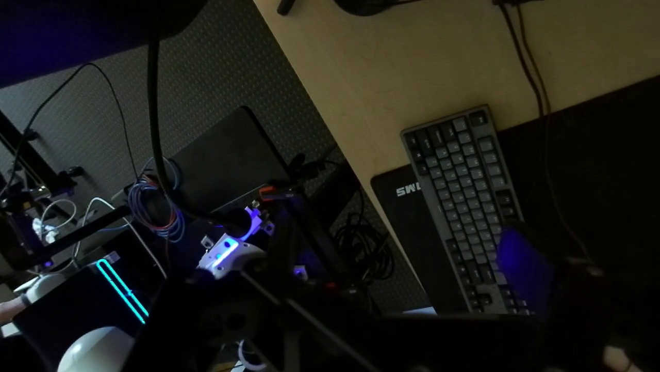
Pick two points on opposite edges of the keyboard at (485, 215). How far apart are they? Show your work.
Physical span ≈ 12.8 cm
Opposite edges: (438, 230), (518, 205)
Apparent span = sqrt((518 - 438)^2 + (230 - 205)^2) = 84 px
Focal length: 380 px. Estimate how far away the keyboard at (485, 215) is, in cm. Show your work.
Distance from the camera = focal length * physical span / apparent span = 380 * 12.8 / 84 = 57.9 cm
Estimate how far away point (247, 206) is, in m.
0.831
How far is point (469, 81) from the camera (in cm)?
53.5
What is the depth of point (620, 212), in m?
0.530
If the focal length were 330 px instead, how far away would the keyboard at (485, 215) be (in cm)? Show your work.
Distance from the camera = focal length * physical span / apparent span = 330 * 12.8 / 84 = 50.3 cm
